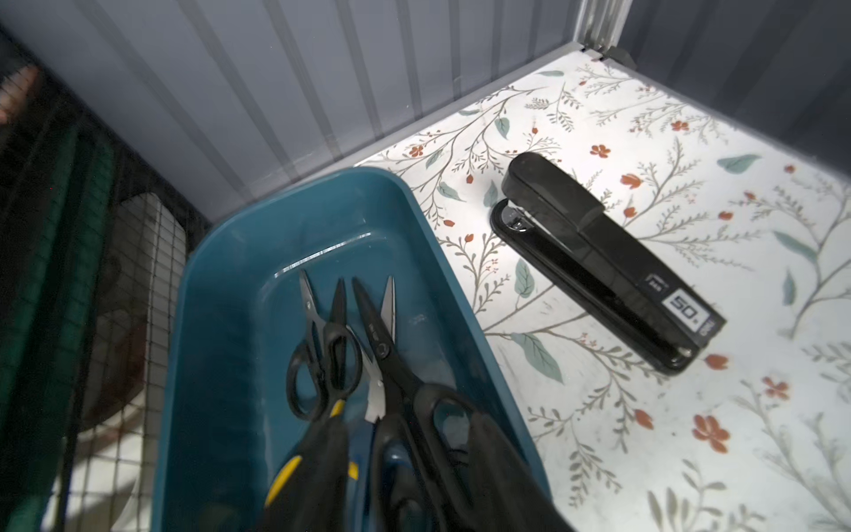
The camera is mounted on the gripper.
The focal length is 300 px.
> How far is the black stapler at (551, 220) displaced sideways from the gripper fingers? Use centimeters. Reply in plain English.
Roughly 8.4 cm to the right.
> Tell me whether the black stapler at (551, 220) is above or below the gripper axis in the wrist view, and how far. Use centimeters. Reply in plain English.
The black stapler at (551, 220) is 2.3 cm up.
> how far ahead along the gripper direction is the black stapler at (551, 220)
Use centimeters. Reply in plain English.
Roughly 12.4 cm ahead of the tips.
